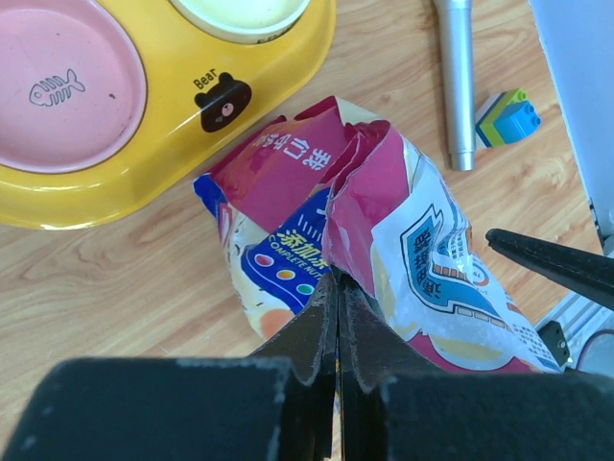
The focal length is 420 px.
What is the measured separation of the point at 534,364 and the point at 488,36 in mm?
441

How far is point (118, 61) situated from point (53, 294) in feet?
0.618

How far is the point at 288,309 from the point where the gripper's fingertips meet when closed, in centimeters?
13.0

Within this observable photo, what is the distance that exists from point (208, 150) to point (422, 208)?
0.242m

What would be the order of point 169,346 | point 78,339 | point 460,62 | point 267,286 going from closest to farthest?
1. point 267,286
2. point 78,339
3. point 169,346
4. point 460,62

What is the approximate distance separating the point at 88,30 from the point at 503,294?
13.44 inches

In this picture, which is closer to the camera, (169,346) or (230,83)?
(230,83)

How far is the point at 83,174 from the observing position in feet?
1.012

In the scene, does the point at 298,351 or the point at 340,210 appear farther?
the point at 340,210

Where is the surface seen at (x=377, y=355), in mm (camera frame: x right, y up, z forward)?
(14, -24, 78)

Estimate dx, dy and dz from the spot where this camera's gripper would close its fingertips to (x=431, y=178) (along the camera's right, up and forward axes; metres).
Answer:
(0.044, 0.042, 0.032)

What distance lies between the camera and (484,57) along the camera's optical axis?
0.489 meters

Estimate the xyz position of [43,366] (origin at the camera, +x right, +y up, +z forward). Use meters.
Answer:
(-0.208, -0.108, 0.344)

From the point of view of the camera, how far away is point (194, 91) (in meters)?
0.330

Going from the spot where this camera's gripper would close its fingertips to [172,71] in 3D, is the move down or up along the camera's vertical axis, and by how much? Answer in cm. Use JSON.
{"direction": "up", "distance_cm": 13.9}

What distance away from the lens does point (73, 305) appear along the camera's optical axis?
349 mm

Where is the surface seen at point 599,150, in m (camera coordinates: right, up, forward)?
(0.450, 0.124, 0.599)

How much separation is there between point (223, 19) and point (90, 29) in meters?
0.097

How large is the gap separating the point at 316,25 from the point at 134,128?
17.9 centimetres

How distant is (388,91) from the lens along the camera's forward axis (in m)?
0.443

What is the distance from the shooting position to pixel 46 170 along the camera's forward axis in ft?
0.975

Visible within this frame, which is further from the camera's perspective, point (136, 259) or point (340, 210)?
point (136, 259)

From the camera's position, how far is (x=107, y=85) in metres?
0.328

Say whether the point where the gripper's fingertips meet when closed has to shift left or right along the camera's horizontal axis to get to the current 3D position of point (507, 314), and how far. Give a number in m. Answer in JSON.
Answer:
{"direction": "right", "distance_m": 0.096}

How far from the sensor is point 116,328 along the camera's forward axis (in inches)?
14.24

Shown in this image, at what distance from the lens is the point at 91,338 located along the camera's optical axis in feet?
1.166

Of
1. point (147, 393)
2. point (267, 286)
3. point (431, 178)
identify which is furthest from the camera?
point (267, 286)
